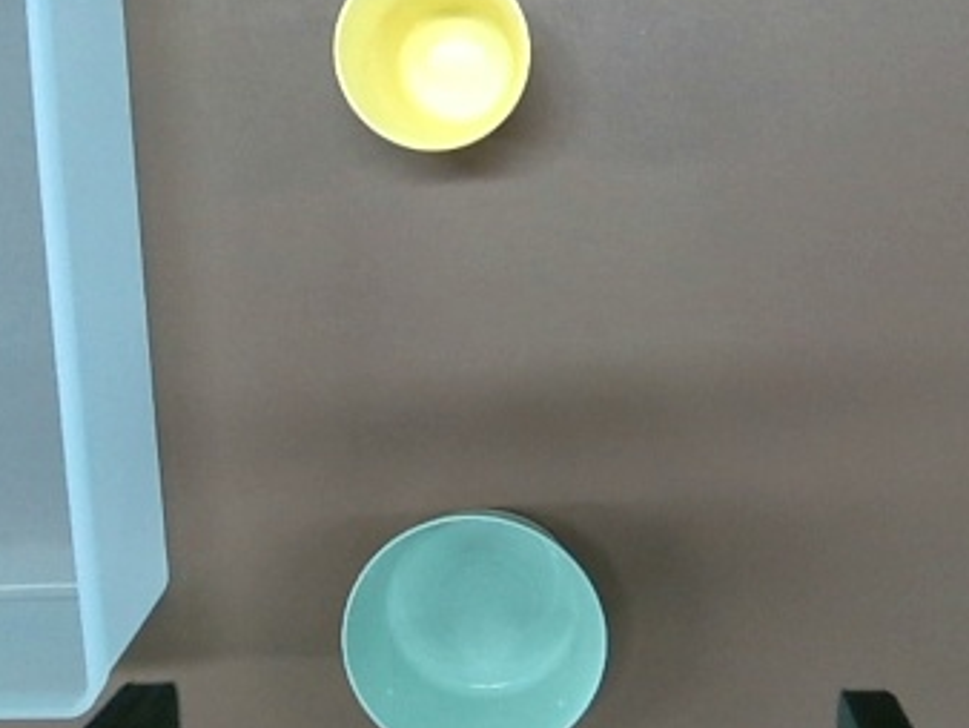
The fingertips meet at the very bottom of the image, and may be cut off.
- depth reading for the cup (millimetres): 504
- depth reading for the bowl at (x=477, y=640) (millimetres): 550
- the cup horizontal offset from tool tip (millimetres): 61 left
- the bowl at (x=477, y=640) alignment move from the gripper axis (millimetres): 44 left; 146 down
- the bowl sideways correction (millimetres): 44 left
